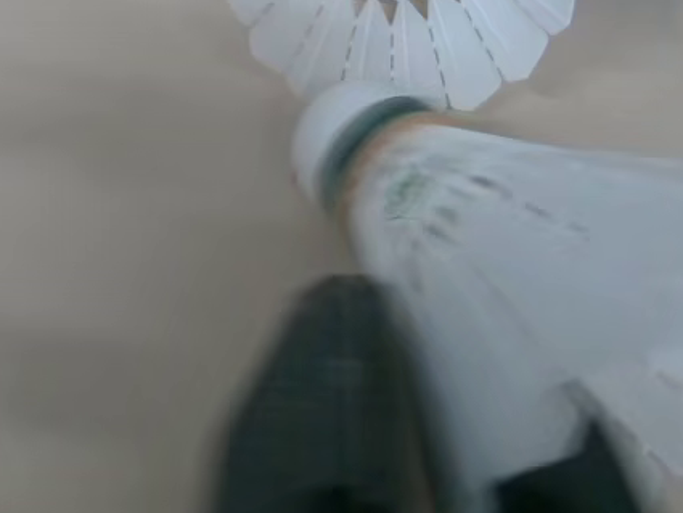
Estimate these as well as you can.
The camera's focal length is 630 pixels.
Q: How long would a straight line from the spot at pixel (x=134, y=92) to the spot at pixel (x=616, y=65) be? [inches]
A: They're about 4.1in apart.
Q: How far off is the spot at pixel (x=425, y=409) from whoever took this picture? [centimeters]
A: Looks like 6.8cm.
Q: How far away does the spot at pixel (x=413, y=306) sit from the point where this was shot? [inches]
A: About 3.1in.
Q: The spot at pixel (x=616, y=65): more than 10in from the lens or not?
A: no
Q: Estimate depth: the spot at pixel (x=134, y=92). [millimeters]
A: Approximately 133mm.
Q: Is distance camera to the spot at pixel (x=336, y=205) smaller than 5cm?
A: no
